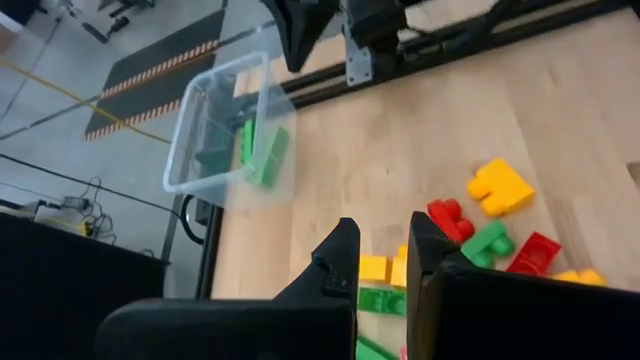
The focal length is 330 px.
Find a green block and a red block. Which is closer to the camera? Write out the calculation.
Green block: at (490, 244), depth ≈ 39.5 cm
Red block: at (445, 210), depth ≈ 43.4 cm
Compare the depths: 39.5 < 43.4
Answer: green block
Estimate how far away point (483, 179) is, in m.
0.43
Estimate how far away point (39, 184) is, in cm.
277.5
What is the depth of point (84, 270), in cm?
137.3
